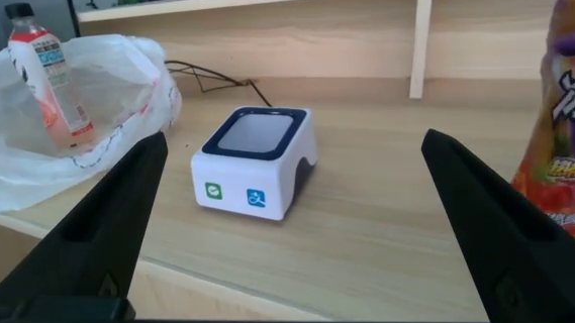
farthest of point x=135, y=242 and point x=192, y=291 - Point x=192, y=291
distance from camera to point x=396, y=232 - 29.8 centimeters
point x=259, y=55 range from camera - 71.4 centimeters
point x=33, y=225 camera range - 36.1 centimeters
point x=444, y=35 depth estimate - 54.8 centimeters
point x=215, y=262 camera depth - 29.2 centimeters
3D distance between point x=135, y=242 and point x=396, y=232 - 25.0 centimeters
